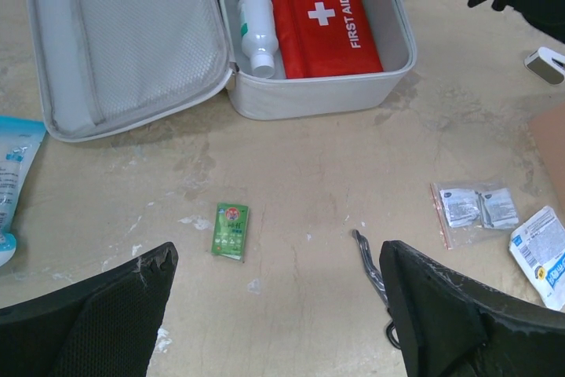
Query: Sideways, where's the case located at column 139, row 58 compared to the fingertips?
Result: 16.4 centimetres left
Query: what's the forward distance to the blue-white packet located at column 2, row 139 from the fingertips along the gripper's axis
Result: around 19.5 centimetres
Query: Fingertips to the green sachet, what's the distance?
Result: around 22.8 centimetres
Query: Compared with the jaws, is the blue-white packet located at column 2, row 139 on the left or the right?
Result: left
